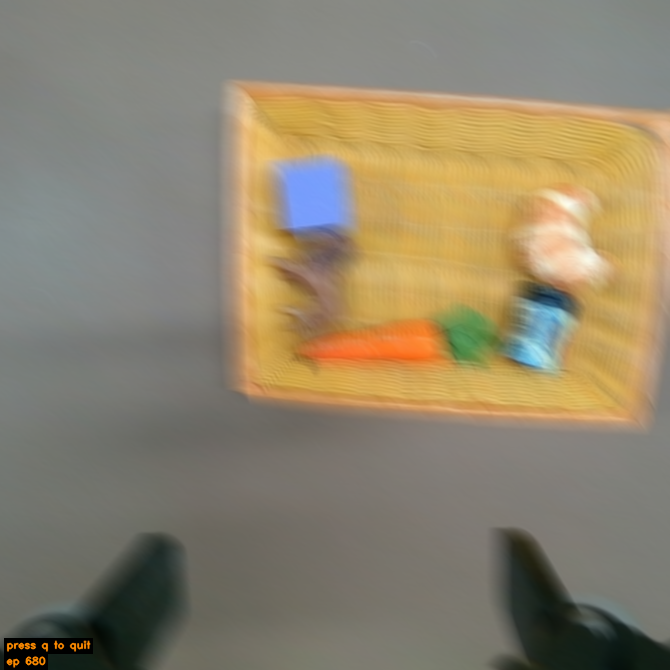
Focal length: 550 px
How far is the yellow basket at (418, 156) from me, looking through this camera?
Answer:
54.2 centimeters
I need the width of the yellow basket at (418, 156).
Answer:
39.5 centimeters
